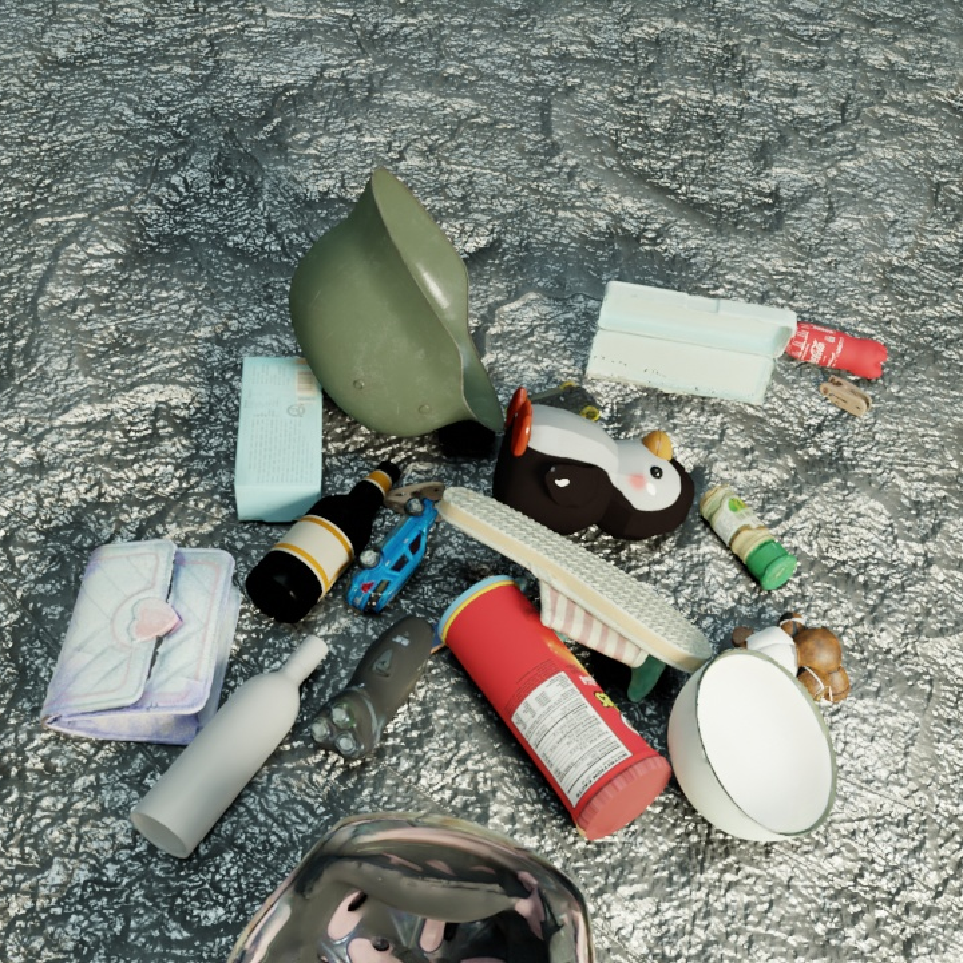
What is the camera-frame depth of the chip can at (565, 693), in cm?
99.2
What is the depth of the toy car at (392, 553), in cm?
108.5
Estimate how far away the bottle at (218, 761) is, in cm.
94.8
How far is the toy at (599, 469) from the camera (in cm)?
114.4
